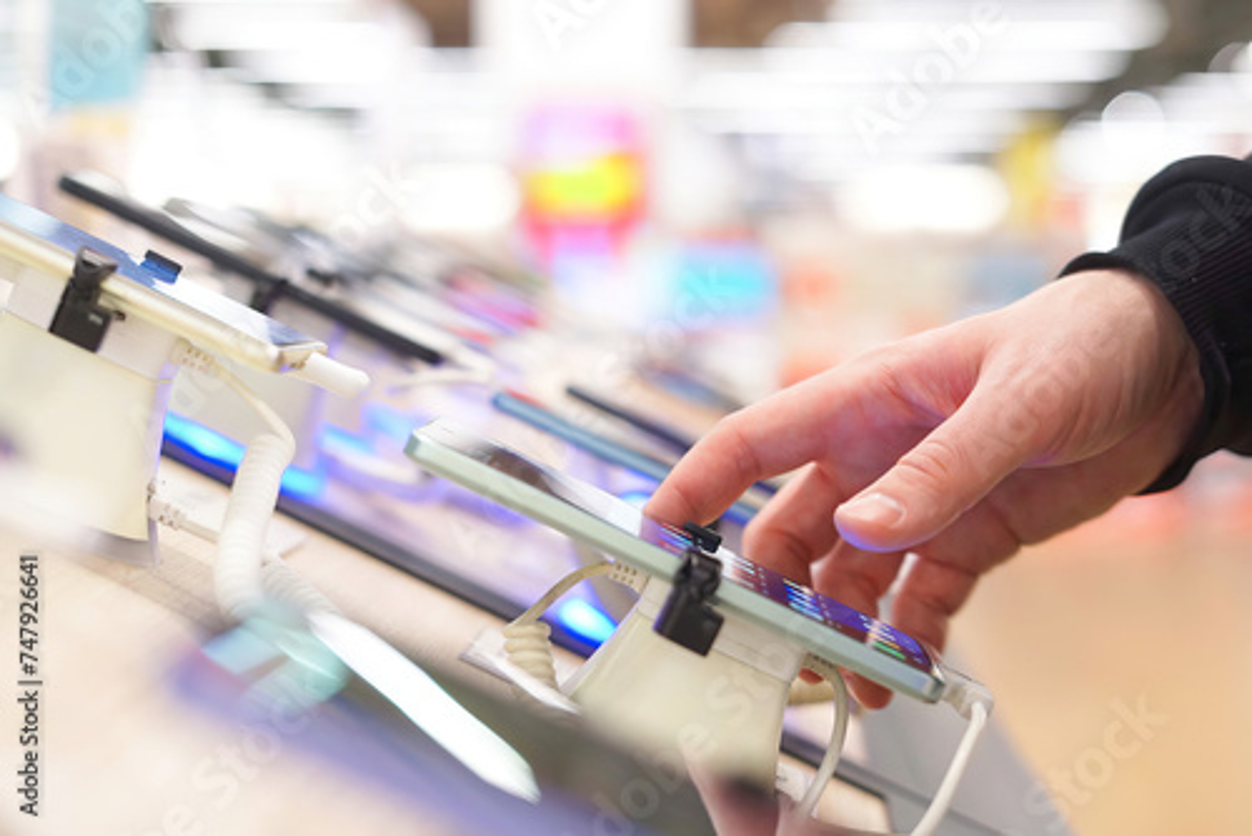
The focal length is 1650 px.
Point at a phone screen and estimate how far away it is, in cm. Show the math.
Pixel: (677, 541)
Edges: (421, 431), (932, 662)
Span in pixels = √((932 - 421)² + (662 - 431)²) = 561 px
Actual span ≈ 14.4 cm
Distance = focal length × actual span / span in pixels = 1650 × 14.4 / 561 = 42.4 cm
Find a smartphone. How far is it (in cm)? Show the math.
Pixel: (667, 559)
Edges: (416, 434), (942, 684)
Span in pixels = √((942 - 416)² + (684 - 434)²) = 582 px
Actual span ≈ 14.1 cm
Distance = focal length × actual span / span in pixels = 1650 × 14.1 / 582 = 40.0 cm
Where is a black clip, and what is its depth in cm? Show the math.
Pixel: (692, 601)
Edges: (684, 647), (702, 529)
Span in pixels = √((702 - 684)² + (647 - 529)²) = 119 px
Actual span ≈ 2.9 cm
Distance = focal length × actual span / span in pixels = 1650 × 2.9 / 119 = 40.2 cm
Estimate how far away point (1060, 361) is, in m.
0.497
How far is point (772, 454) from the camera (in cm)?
53.7
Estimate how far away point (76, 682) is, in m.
0.375
